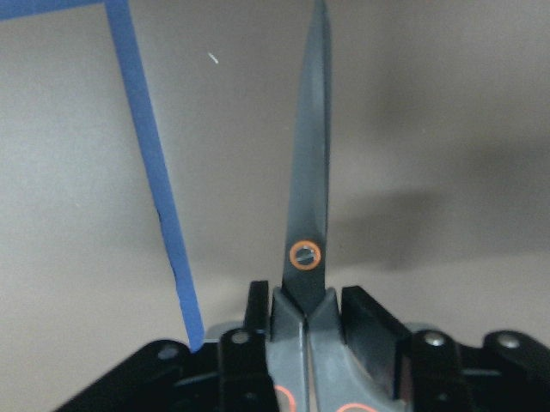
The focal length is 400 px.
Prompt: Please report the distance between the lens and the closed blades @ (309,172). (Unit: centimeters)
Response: It's roughly 13.3 cm from the lens.

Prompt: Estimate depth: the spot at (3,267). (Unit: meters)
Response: Somewhere near 0.193 m.

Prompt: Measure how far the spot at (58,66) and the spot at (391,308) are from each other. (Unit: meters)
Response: I'd say 0.173 m.

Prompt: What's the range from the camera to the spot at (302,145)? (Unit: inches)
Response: Around 5.2 in.

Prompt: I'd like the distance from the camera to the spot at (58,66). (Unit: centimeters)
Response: Approximately 15.9 cm.

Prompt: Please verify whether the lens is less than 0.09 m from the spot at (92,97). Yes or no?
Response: no

